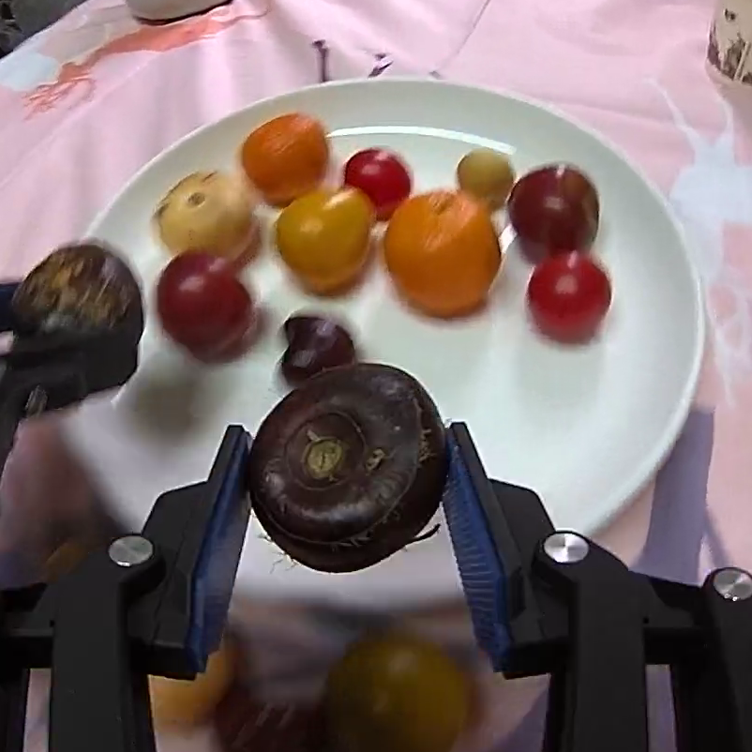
If you use the white plate at (x=579, y=425) as a reference, is the orange-coloured fruit at (x=443, y=255) on the left or the right in the photo? Left
Is the orange-coloured fruit at (x=443, y=255) over 3 cm wide? Return a boolean. True
Which vertical direction in the image is the orange-coloured fruit at (x=443, y=255) from the white plate at (x=579, y=425)? Answer up or down. Up
